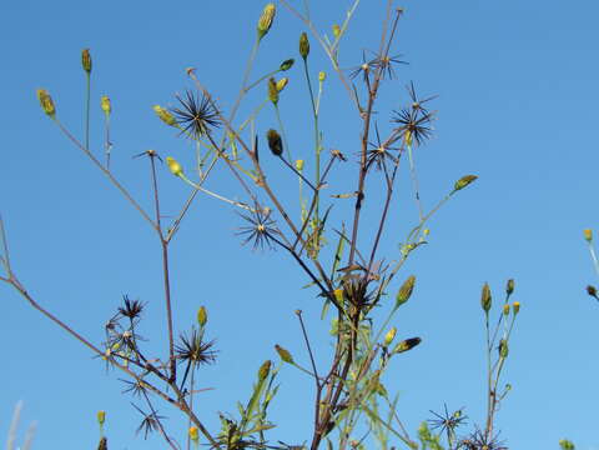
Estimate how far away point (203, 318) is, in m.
2.615
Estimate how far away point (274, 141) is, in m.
2.383
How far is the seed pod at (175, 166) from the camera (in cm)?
268.0
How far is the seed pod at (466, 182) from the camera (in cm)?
259.4
